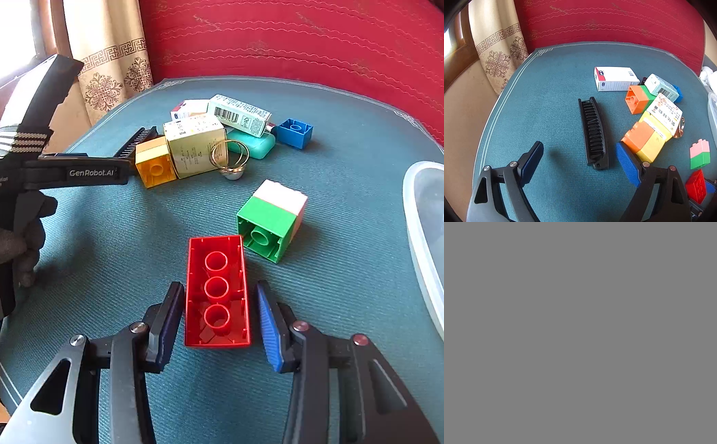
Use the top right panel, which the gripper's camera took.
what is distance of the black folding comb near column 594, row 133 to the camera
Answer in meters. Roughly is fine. 0.12 meters
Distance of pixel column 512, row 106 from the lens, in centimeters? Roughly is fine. 18 centimeters
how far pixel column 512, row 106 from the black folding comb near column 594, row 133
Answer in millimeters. 170 millimeters
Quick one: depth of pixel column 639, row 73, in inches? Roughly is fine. 8 inches
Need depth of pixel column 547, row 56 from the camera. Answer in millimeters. 318 millimeters
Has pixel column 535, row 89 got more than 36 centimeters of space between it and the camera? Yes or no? No
